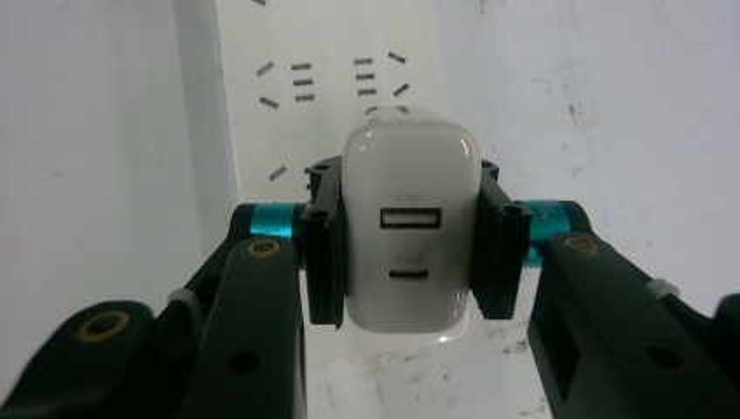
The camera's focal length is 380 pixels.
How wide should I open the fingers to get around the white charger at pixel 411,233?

1.2 in.

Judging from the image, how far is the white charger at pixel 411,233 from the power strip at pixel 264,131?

3.4 in.

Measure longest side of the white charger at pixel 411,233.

2.2 in.

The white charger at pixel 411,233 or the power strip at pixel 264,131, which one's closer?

The white charger.

